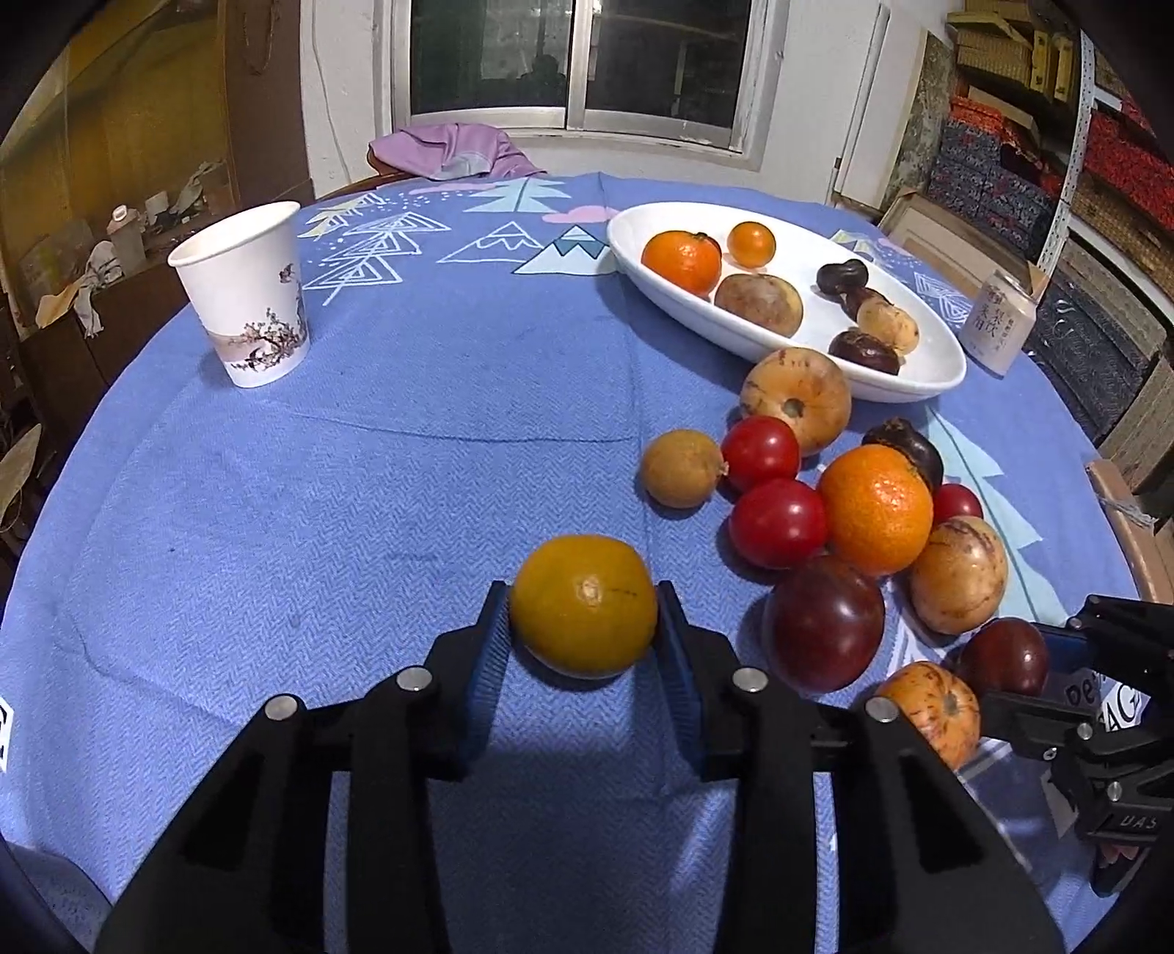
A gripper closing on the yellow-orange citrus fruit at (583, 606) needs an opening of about 4cm.
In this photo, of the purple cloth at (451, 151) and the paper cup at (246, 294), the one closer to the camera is the paper cup.
